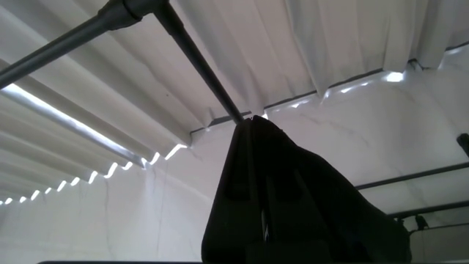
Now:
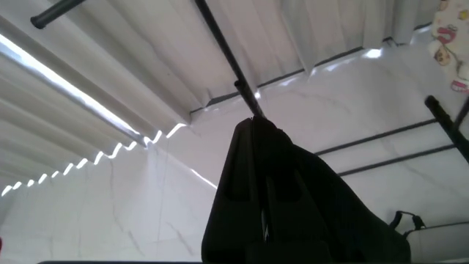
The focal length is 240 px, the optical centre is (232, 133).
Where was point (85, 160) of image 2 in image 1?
[79, 179]
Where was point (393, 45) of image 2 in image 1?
[417, 68]
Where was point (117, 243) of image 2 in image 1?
out of view
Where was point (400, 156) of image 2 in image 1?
[427, 204]
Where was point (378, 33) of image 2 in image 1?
[403, 53]
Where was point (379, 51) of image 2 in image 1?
[402, 75]
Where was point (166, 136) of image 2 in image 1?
[165, 158]
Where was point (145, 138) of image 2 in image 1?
[142, 159]
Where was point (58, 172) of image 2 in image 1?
[51, 189]
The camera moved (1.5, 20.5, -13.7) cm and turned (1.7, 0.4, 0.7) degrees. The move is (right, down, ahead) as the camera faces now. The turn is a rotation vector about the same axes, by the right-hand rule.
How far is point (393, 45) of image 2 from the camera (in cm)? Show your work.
Match in image 1: (417, 68)
Lens distortion: small
Without the rotation = (417, 68) rotated by (-1.7, -0.4, -0.7) degrees = (412, 74)
Shift in y = 74 - 45 = 29 px
Pixels from centre = 74 - 133 = -59 px
Depth = (focal length × move down - pixels from centre × move ahead) / shift = (240 × 20.5 - (-59) × (-13.7)) / 29 = (4920 - 808.3) / 29 = 4111.7 / 29 = 141.8 cm
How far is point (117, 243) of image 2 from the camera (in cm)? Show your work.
Match in image 1: out of view, so can't triangulate
Depth by eye ≈ 149.6 cm
